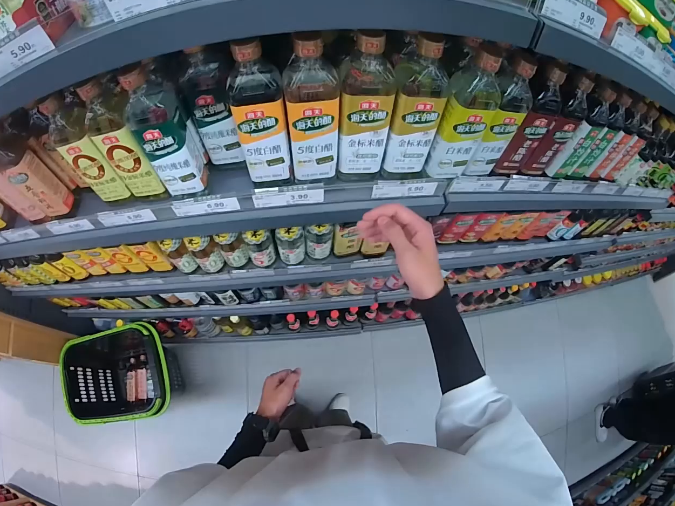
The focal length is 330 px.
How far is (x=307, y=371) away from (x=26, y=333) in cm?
119.1

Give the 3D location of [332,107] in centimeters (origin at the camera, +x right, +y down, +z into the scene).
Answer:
(0.0, -16.7, 35.7)

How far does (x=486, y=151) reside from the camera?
17.66 inches

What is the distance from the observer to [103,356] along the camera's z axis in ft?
4.146

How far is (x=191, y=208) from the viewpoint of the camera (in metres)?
0.447

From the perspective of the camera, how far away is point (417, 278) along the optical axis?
0.379 m

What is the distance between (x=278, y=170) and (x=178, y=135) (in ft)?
0.483

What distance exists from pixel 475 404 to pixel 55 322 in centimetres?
149.0

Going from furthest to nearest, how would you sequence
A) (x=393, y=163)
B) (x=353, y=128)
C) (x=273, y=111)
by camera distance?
(x=393, y=163), (x=353, y=128), (x=273, y=111)

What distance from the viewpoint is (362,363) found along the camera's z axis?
56.84 inches

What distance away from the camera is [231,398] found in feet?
4.369

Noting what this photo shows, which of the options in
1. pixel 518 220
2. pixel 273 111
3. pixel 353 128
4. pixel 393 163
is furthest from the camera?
pixel 518 220

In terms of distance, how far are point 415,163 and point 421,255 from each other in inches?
6.25

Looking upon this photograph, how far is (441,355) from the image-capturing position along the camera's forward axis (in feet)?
1.403

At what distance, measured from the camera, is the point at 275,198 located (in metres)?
0.459

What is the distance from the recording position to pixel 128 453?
47.09 inches

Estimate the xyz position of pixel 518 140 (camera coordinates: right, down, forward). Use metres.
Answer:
(0.287, -0.167, 0.435)

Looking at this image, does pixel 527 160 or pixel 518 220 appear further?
pixel 518 220

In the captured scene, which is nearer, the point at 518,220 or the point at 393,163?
the point at 393,163

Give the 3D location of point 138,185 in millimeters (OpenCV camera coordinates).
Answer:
(-293, -104, 421)

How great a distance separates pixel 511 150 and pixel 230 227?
0.518m

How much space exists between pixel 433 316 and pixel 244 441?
37.2 centimetres
